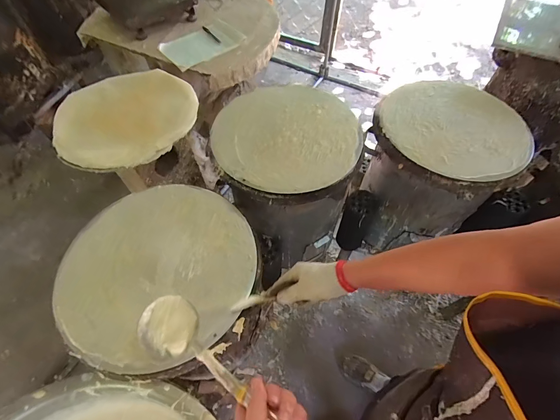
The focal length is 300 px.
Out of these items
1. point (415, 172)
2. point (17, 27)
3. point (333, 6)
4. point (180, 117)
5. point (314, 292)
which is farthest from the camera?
point (333, 6)

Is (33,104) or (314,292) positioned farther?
(33,104)

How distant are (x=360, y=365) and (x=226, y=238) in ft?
2.981

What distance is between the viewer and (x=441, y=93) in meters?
0.906

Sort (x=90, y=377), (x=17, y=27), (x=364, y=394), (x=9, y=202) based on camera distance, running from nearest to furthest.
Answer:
1. (x=90, y=377)
2. (x=364, y=394)
3. (x=17, y=27)
4. (x=9, y=202)

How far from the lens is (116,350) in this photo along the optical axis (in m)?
0.537

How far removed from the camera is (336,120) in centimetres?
81.8

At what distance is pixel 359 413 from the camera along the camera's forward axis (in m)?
1.111

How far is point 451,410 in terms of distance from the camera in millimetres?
260

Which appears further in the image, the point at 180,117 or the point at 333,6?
the point at 333,6

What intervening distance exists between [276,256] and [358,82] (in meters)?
1.889

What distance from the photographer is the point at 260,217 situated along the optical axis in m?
0.835

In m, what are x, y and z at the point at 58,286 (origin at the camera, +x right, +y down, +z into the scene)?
(-0.431, 0.149, 0.594)

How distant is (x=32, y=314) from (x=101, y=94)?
117.0 centimetres

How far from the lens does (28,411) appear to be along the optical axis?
1.816 ft

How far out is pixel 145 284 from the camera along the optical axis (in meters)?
0.588

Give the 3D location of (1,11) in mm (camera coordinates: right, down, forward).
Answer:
(-1478, -1056, 1618)

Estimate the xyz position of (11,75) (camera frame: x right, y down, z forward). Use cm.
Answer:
(-144.3, -72.0, 163.7)

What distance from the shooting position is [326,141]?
0.778 metres

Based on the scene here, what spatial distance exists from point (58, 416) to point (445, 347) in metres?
1.327

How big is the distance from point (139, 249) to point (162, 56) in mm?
904

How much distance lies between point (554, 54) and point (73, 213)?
2055 millimetres

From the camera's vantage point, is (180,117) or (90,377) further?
(180,117)
